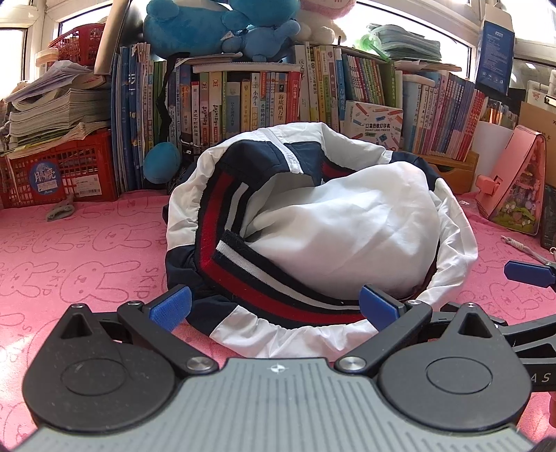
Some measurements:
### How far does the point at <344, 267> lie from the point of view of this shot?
8.1 inches

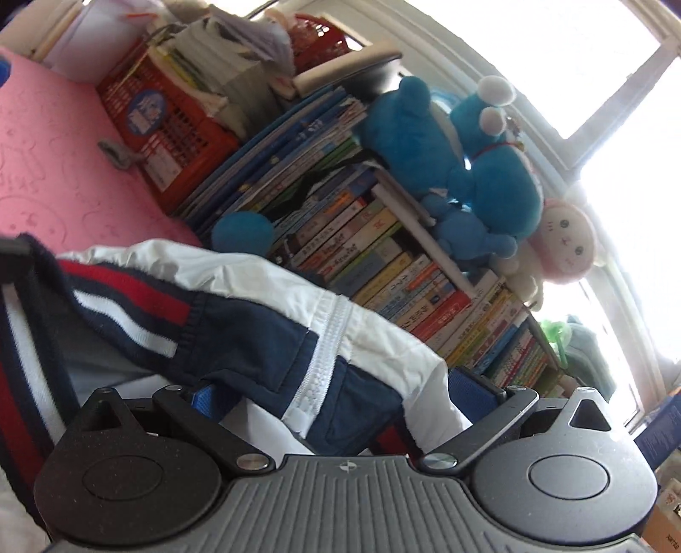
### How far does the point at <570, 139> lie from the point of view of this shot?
19.1 inches

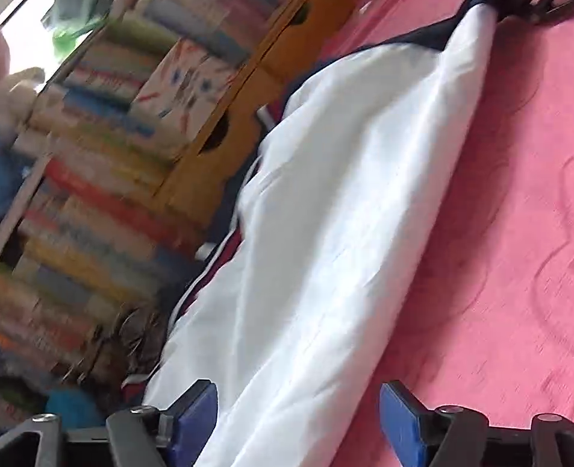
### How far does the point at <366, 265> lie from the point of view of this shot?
8.6 inches

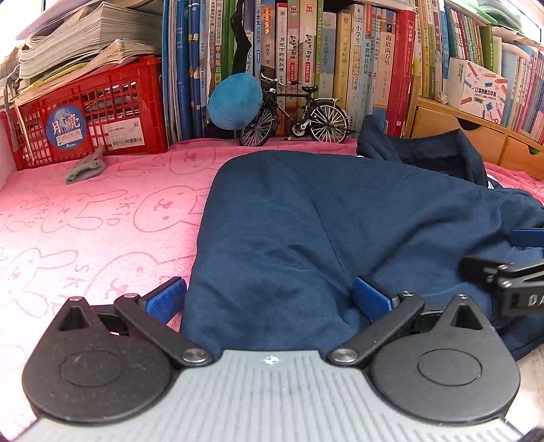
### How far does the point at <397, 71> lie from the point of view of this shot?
11.7 inches

